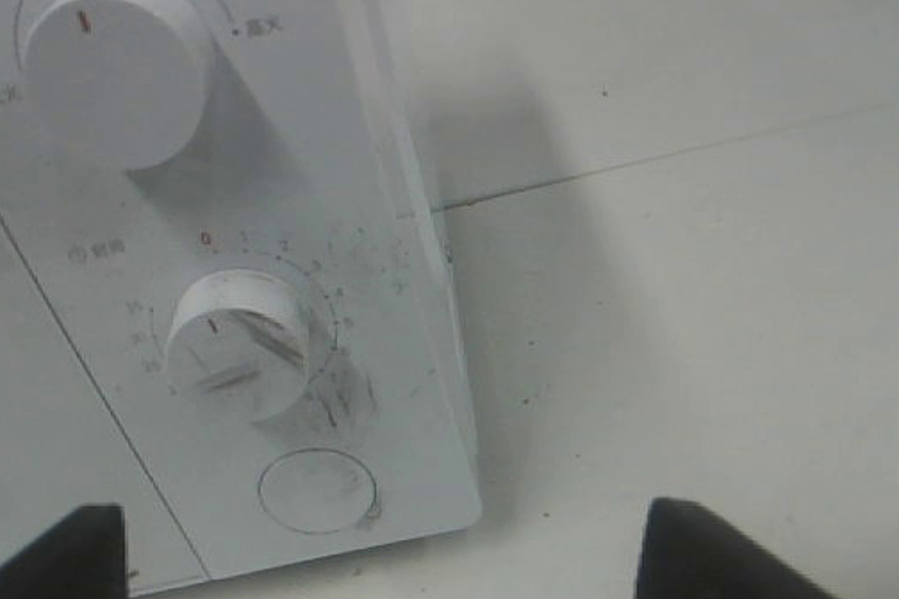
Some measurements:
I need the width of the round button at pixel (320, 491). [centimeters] I'd put it at 3.5 cm.
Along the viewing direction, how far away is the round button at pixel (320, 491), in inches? 10.7 in, roughly.
